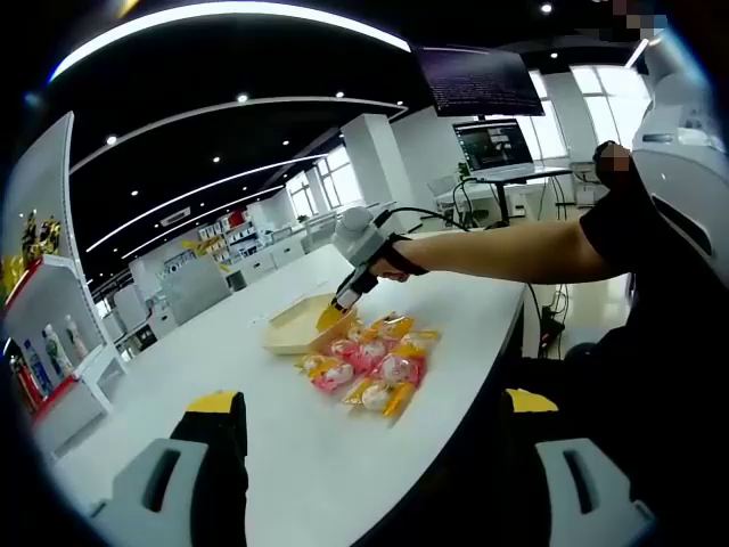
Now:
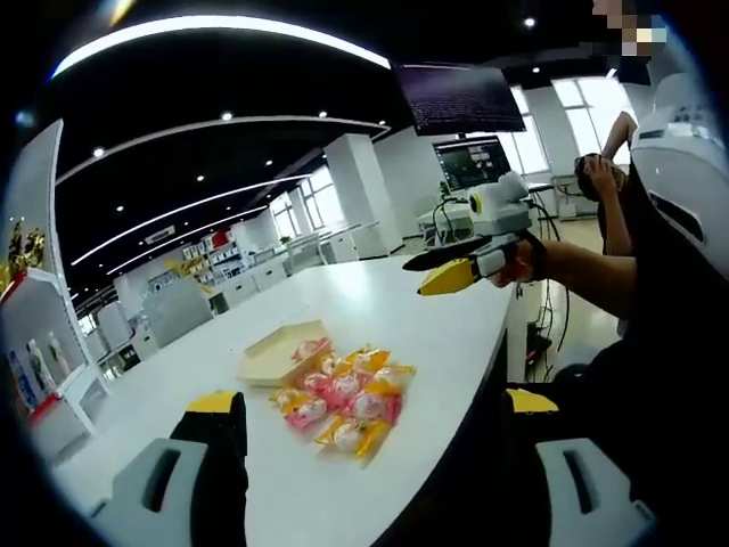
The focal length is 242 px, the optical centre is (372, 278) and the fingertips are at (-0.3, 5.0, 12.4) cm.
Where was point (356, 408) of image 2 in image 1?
[383, 370]
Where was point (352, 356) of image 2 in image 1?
[377, 323]
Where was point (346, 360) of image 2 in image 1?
[372, 327]
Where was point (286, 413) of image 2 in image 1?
[313, 377]
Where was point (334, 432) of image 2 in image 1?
[362, 393]
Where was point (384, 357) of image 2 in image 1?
[409, 324]
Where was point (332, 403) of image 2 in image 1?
[358, 367]
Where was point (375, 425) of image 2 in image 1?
[402, 386]
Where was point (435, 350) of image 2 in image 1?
[458, 319]
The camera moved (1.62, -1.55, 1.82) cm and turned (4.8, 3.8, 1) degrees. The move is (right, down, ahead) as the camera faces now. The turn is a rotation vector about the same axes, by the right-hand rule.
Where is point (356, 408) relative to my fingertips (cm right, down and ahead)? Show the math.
Match in image 1: (383, 370)
Lens distortion: too large to triangulate
Depth by eye ≈ 24.4 cm
Right of the camera ≈ -1.8 cm
Down from the camera ≈ 14.6 cm
Offset = (right, down, depth) - fingertips = (-1.8, 14.6, 24.4) - (-0.3, 5.0, 12.4) = (-1.5, 9.6, 12.0) cm
Would closing now pinch that exact spot? no
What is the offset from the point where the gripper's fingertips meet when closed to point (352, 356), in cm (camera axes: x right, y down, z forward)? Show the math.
Match in image 1: (377, 323)
Lens distortion: too large to triangulate
Depth by eye ≈ 36.6 cm
Right of the camera ≈ -3.2 cm
Down from the camera ≈ 12.2 cm
Offset = (right, down, depth) - fingertips = (-3.2, 12.2, 36.6) - (-0.3, 5.0, 12.4) = (-2.9, 7.2, 24.2) cm
Would closing now pinch that exact spot? no
